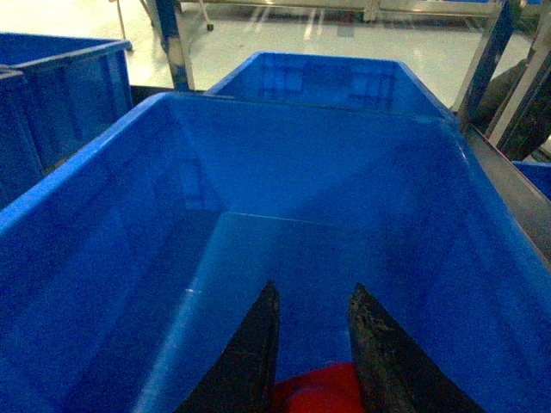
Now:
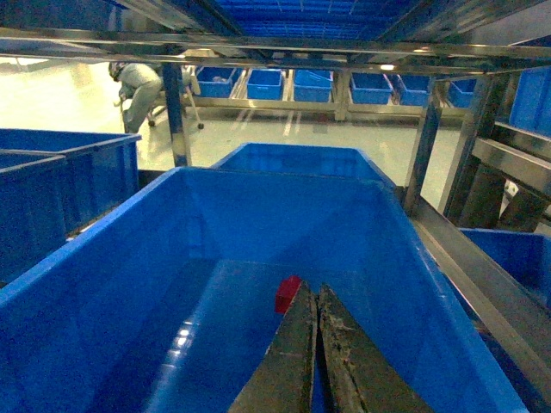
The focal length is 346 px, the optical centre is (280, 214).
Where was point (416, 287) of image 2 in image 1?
[517, 321]
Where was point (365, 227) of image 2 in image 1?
[413, 180]
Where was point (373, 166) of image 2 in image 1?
[421, 86]
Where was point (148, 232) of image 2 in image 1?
[119, 194]
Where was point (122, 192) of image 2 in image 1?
[113, 114]
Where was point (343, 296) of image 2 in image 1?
[378, 268]
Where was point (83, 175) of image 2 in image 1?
[55, 95]
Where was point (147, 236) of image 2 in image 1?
[118, 198]
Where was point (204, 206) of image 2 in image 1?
[201, 146]
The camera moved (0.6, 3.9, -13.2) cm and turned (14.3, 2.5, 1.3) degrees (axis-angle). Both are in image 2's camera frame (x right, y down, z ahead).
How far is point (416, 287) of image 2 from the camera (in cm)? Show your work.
Same point in image 1: (517, 321)
Lens distortion: small
Without the rotation = (517, 321) rotated by (-14.3, -2.5, -1.3) degrees = (524, 415)
Shift in y = 415 − 287 = 128 px
Pixels from centre = 415 − 214 = 201 px
Depth = (focal length × move down − pixels from centre × move ahead) / shift = (346 × 3.9 − 201 × (-13.2)) / 128 = (1349.4 − (-2653.2)) / 128 = 4002.6 / 128 = 31.3 cm
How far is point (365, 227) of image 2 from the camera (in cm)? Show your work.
Same point in image 1: (413, 180)
Lens distortion: small
Without the rotation = (413, 180) rotated by (-14.3, -2.5, -1.3) degrees = (397, 264)
Shift in y = 264 − 227 = 37 px
Pixels from centre = 264 − 214 = 50 px
Depth = (focal length × move down − pixels from centre × move ahead) / shift = (346 × 3.9 − 50 × (-13.2)) / 37 = (1349.4 − (-660)) / 37 = 2009.4 / 37 = 54.3 cm
